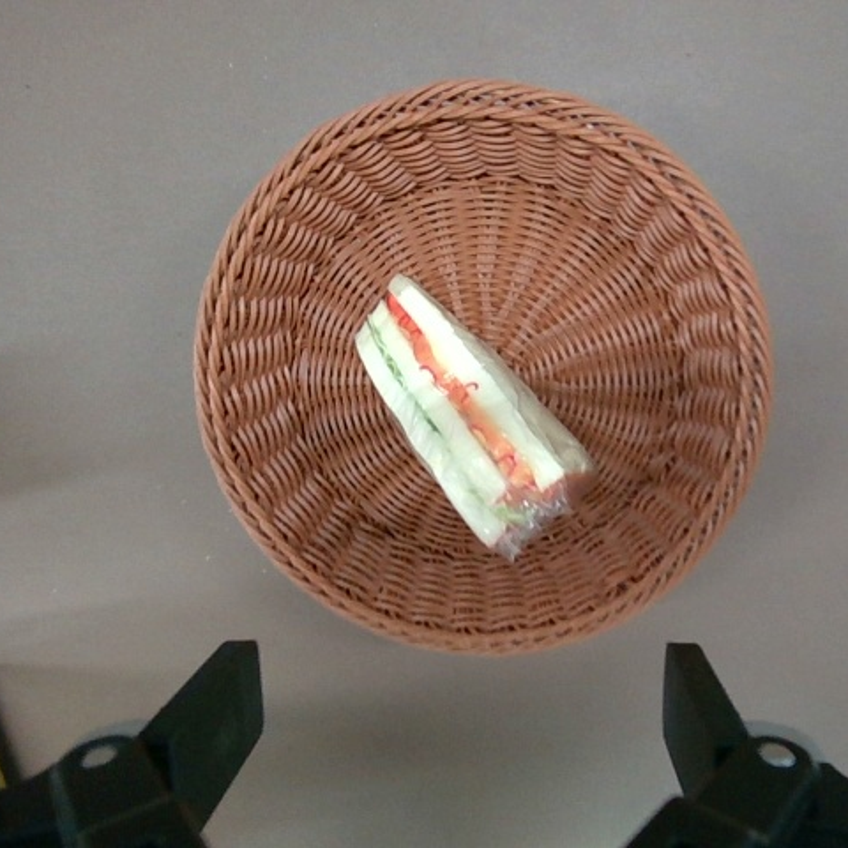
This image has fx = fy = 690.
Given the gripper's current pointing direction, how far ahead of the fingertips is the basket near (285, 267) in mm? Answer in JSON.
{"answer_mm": 212}
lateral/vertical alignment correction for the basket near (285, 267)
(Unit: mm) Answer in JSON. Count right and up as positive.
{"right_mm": -108, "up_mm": 105}
